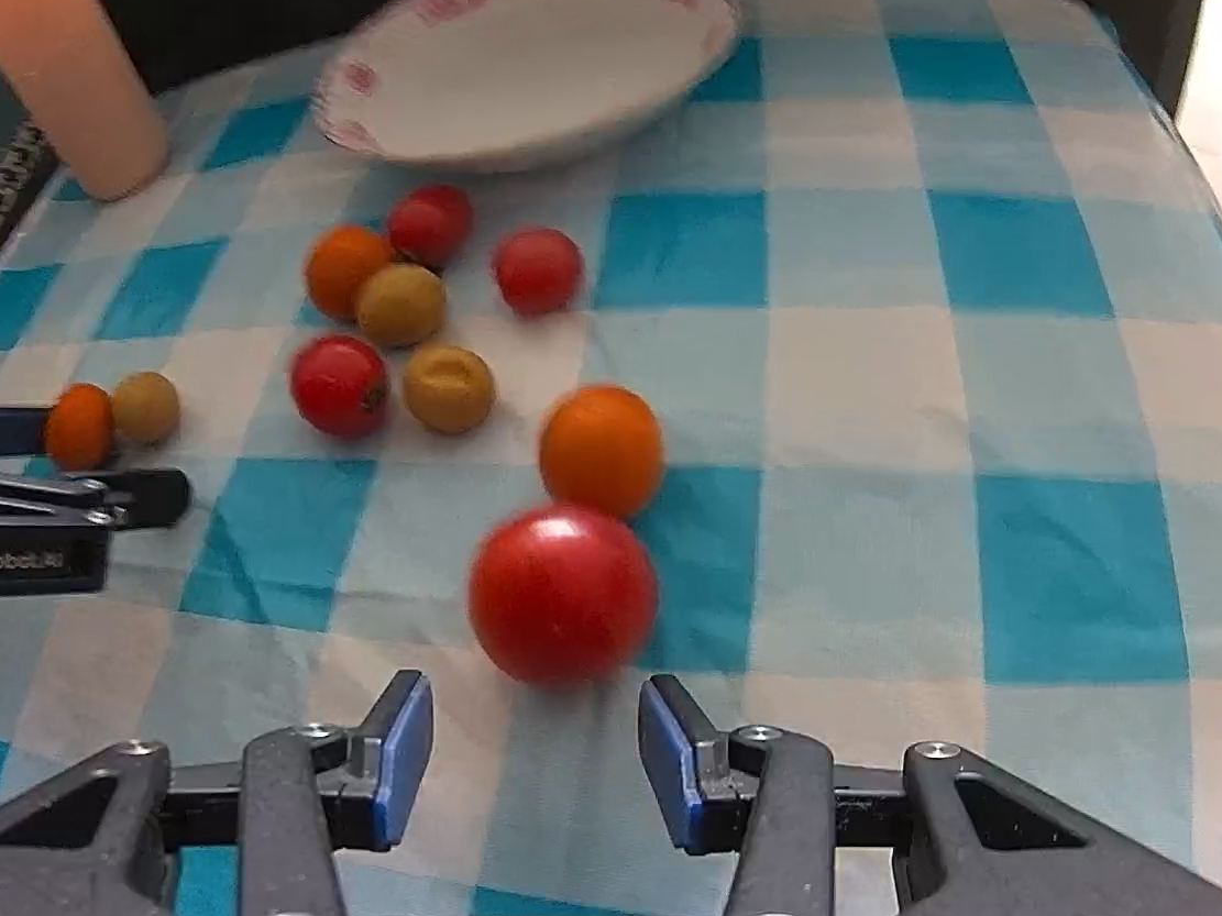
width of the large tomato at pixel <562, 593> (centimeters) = 4.1
